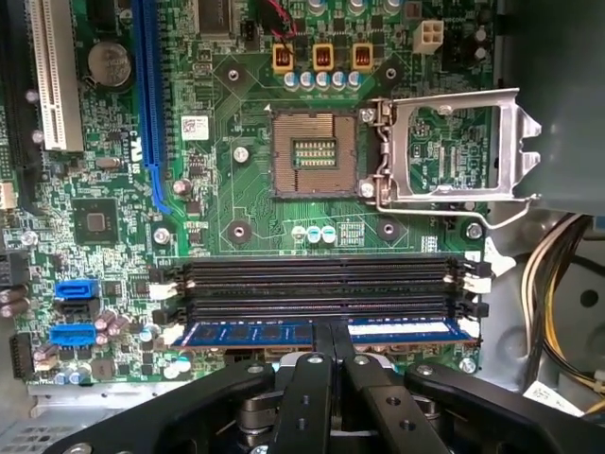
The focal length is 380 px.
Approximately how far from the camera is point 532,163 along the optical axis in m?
0.16

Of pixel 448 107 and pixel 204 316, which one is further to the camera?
pixel 204 316

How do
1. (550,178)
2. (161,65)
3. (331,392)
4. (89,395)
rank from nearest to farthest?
(331,392)
(550,178)
(161,65)
(89,395)

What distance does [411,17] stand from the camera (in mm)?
174

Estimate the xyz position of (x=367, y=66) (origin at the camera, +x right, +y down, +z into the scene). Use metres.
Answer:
(0.029, -0.076, 0.171)

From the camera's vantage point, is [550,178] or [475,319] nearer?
[550,178]

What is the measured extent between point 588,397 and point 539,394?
0.03 metres

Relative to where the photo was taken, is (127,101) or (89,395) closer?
(127,101)

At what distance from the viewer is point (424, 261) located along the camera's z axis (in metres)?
0.19

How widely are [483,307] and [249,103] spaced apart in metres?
0.15

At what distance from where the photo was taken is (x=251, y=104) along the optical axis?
0.589ft

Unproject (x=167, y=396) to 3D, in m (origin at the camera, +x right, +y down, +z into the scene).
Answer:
(-0.035, 0.042, 0.095)

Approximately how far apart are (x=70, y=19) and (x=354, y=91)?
0.444 feet

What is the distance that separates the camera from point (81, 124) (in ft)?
0.59

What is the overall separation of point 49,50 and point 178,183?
79mm

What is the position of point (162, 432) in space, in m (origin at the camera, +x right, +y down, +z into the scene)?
(-0.031, 0.044, 0.081)

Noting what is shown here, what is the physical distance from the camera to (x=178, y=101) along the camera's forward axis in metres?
0.18

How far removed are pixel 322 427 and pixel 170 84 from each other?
16.4 cm

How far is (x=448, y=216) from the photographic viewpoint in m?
0.19

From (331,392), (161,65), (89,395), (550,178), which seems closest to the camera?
(331,392)

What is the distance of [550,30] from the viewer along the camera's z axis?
0.15m

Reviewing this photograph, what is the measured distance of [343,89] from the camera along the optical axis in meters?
0.18
